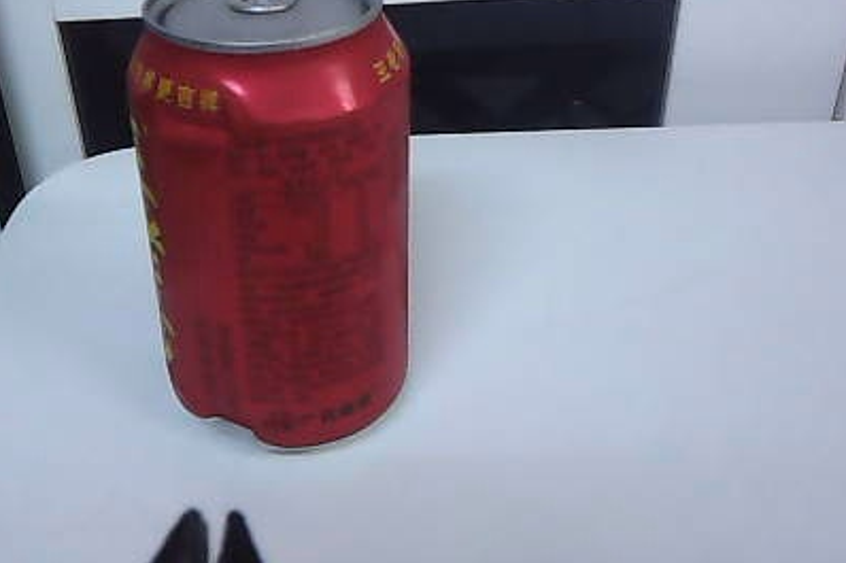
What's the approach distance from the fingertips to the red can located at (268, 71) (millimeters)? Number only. 109
